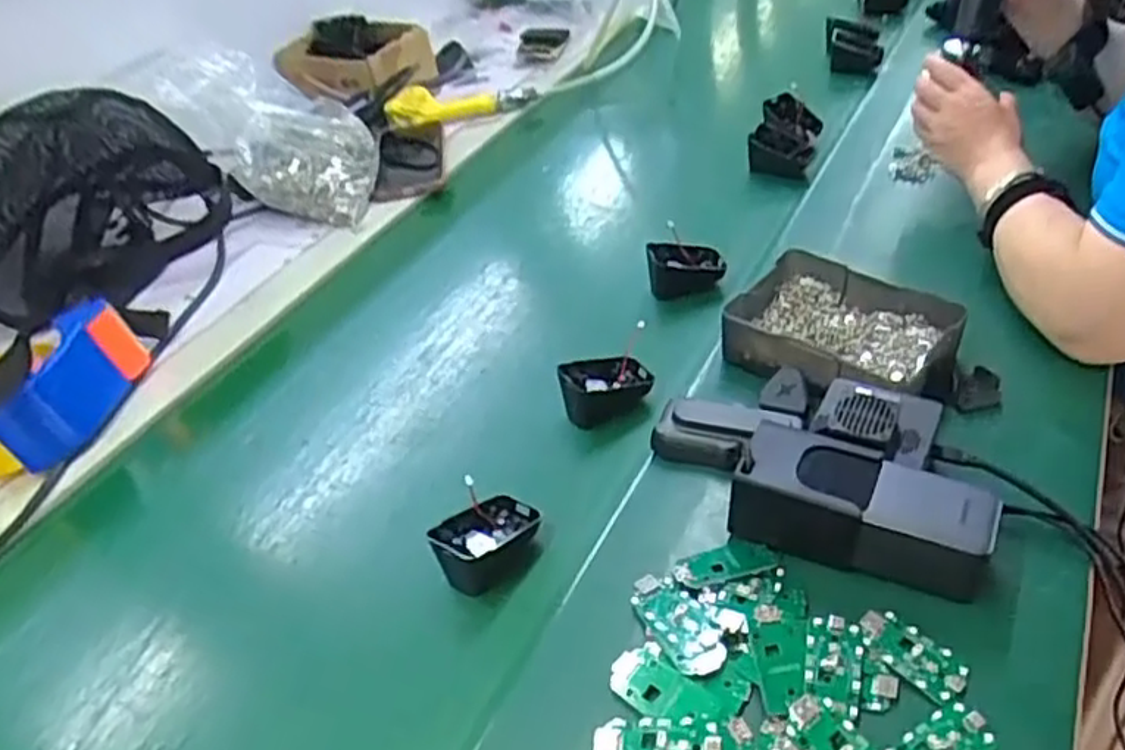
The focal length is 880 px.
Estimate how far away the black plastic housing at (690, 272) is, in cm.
78.5
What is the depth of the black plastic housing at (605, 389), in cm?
67.6
